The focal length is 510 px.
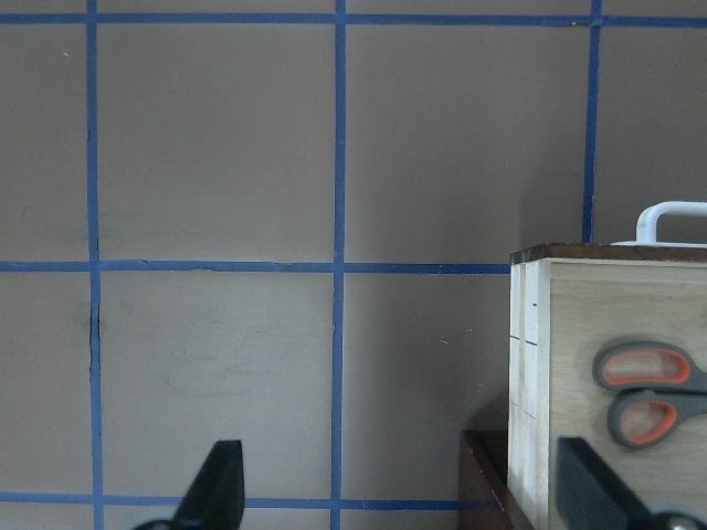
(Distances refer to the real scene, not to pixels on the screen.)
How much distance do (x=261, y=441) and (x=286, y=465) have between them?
0.035 m

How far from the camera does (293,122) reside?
498 millimetres

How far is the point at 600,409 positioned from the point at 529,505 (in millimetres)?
96

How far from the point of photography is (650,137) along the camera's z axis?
1.623ft

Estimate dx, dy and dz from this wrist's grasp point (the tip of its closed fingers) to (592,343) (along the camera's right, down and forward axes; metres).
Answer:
(0.167, 0.002, 0.229)

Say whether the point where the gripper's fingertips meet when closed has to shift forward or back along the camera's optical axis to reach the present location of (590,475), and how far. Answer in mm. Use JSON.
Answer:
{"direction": "back", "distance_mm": 36}

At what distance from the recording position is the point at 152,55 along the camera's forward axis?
0.497 meters

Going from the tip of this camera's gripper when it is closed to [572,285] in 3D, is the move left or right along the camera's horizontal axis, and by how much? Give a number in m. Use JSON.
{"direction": "right", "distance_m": 0.153}

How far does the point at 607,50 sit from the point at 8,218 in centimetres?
60.9

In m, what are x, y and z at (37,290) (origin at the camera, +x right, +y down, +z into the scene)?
(-0.321, 0.027, 0.509)

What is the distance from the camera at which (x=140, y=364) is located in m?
0.511

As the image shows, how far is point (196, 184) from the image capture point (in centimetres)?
50.2

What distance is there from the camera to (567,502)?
0.453ft

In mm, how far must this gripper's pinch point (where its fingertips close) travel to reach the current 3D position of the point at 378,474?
385

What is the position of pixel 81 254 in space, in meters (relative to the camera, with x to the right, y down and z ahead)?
(-0.275, -0.010, 0.507)

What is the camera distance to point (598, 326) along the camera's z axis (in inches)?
15.34

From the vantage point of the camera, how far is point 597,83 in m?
0.493

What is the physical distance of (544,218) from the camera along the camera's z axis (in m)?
0.499

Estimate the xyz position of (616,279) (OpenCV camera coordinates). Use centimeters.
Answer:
(19.8, 1.2, 39.0)

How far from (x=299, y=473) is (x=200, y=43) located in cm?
43.6

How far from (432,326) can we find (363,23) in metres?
0.302

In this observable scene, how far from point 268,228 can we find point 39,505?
370 mm
